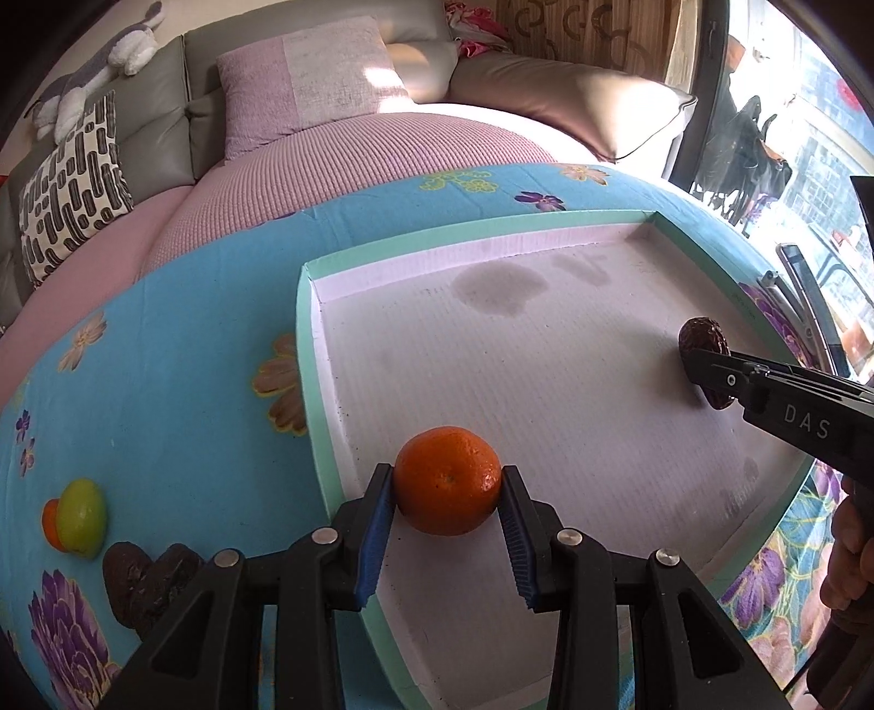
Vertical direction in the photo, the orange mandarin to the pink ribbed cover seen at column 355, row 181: up.
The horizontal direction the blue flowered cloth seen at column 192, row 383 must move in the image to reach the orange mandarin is right.
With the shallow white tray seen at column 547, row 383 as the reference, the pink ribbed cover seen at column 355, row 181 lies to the left in the picture.
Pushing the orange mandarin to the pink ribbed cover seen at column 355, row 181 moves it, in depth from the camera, farther
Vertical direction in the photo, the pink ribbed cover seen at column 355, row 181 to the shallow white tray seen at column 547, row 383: down.
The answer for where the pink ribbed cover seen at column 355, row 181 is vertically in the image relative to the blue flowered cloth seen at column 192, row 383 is up.
